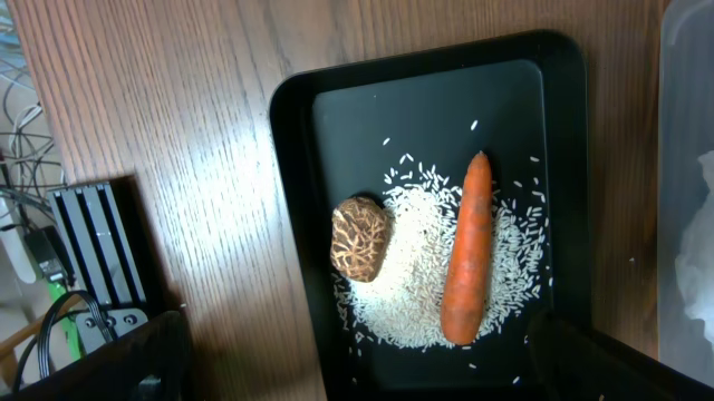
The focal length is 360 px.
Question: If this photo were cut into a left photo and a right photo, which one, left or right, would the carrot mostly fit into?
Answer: right

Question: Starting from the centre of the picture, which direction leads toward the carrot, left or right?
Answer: right

